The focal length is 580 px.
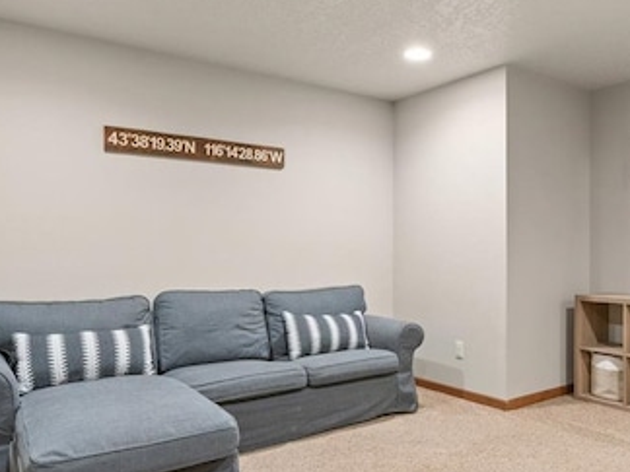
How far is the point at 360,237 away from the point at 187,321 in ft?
5.70

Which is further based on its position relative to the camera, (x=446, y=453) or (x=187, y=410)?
(x=446, y=453)

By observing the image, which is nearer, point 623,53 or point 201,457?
point 201,457

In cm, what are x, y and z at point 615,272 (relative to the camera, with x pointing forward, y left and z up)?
(431, -237, -29)

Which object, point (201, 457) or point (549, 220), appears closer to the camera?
point (201, 457)

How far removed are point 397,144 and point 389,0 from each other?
2.07 metres

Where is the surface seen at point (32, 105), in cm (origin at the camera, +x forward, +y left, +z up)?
(366, 163, 77)

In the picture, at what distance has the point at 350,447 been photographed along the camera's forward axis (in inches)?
133

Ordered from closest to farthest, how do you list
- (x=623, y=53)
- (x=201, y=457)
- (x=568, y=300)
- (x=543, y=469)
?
(x=201, y=457)
(x=543, y=469)
(x=623, y=53)
(x=568, y=300)

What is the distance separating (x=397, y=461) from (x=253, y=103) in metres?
2.70

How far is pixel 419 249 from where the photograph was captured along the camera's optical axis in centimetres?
477

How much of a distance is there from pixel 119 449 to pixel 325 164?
2934mm

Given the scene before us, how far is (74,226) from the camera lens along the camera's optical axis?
12.4 ft

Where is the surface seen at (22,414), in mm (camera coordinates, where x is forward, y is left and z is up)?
(2625, 1181, -732)

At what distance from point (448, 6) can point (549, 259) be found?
6.96 ft

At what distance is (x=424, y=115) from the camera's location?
4.73 metres

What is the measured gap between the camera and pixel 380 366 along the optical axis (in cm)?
383

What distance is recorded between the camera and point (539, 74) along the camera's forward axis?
418cm

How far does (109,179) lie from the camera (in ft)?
12.7

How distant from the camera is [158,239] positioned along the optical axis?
4.04 meters

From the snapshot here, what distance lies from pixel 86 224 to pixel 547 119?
130 inches

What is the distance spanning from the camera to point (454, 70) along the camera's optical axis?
4.17m

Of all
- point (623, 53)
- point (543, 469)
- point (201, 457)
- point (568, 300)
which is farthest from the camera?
point (568, 300)
